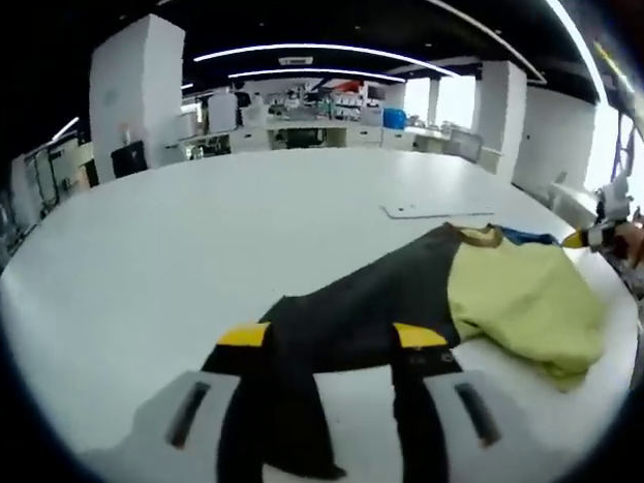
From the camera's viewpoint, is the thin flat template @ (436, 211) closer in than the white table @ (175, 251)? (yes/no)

no

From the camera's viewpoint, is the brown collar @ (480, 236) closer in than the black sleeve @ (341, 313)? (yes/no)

no

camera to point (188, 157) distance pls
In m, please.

2.203

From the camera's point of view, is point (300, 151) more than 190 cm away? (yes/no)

no

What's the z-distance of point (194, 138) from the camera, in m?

1.782

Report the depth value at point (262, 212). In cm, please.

36.8

